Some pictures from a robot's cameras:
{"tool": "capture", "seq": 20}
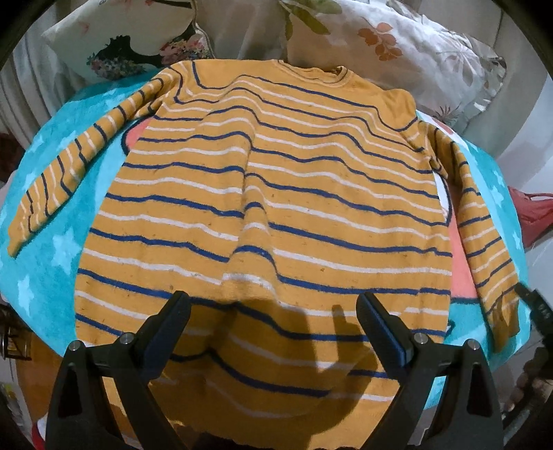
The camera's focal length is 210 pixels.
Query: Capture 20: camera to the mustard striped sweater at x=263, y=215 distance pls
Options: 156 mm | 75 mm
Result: 156 mm
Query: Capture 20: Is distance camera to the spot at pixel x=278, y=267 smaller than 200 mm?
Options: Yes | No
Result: Yes
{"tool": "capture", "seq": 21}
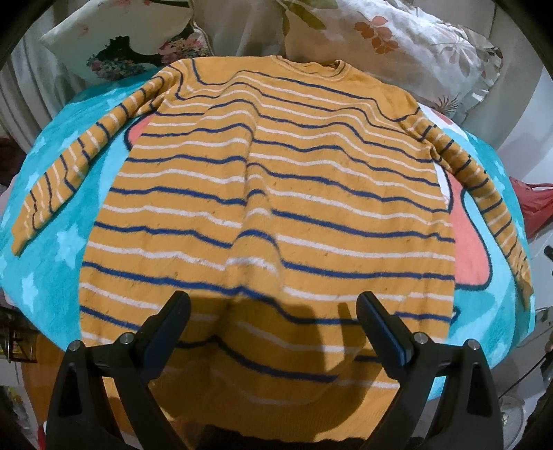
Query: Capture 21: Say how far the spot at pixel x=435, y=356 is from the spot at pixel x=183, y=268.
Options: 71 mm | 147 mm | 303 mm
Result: 147 mm
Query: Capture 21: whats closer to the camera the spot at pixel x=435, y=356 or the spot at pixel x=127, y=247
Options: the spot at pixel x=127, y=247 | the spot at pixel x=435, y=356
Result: the spot at pixel x=435, y=356
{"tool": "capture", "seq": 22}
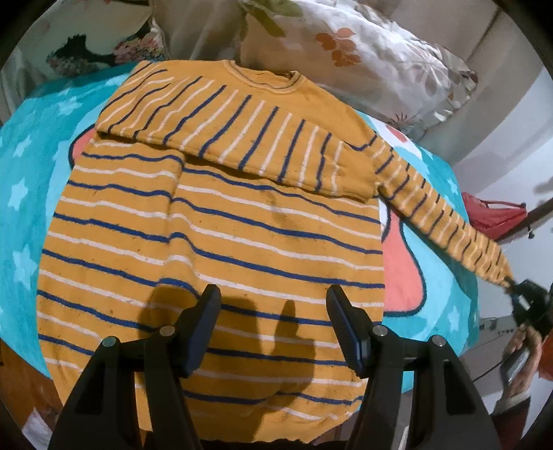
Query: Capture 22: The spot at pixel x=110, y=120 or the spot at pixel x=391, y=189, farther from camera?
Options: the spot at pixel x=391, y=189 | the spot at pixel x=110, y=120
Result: the spot at pixel x=391, y=189
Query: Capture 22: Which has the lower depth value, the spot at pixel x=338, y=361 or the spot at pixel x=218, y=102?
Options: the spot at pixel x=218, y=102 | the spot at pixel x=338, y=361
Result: the spot at pixel x=338, y=361
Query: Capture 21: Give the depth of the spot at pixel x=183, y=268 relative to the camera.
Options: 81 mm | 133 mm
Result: 133 mm
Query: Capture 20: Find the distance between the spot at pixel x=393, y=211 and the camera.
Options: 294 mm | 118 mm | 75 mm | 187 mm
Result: 187 mm
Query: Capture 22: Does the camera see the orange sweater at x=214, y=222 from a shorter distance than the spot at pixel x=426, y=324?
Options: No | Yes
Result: Yes
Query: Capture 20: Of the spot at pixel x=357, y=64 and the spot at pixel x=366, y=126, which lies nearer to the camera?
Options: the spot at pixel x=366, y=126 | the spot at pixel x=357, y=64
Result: the spot at pixel x=366, y=126
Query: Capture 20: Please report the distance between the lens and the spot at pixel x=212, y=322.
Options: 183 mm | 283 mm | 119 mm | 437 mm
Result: 119 mm
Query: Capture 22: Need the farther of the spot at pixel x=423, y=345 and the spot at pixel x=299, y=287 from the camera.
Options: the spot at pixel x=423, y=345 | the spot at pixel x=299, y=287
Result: the spot at pixel x=299, y=287
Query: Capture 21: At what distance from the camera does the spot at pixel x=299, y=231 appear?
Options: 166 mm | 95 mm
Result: 166 mm
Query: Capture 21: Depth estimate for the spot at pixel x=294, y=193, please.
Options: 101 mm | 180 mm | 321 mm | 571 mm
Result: 180 mm
